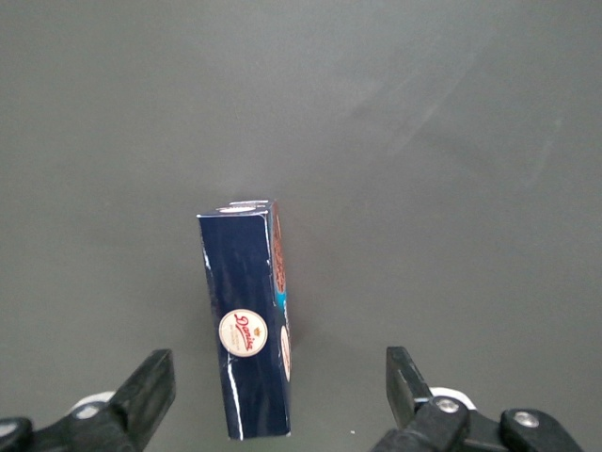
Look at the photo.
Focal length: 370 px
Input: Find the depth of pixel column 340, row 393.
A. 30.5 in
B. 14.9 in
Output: B
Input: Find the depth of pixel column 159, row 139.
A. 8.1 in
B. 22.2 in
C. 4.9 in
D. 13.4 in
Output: D
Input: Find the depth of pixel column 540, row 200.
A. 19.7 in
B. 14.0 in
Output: B
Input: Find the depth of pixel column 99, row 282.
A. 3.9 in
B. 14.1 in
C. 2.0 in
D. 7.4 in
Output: B
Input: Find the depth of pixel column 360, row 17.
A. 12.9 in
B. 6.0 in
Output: A
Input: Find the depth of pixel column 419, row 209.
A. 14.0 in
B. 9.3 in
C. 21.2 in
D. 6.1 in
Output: A
